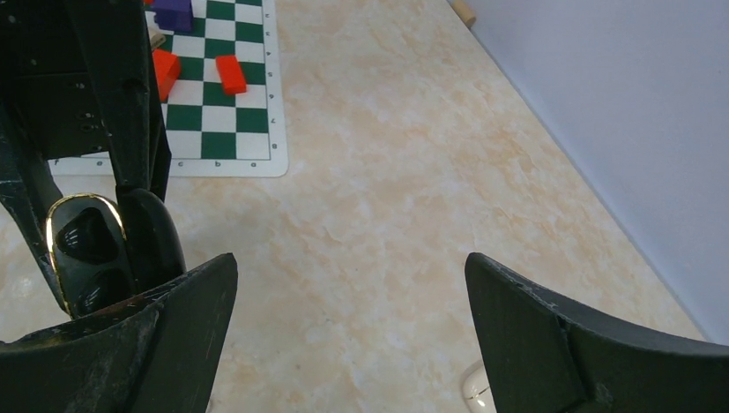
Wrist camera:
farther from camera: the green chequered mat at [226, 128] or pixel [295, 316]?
The green chequered mat at [226, 128]
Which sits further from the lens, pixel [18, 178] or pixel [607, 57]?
Pixel [607, 57]
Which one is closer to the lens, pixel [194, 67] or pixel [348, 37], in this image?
Pixel [194, 67]
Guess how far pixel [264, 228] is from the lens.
About 39.5 cm
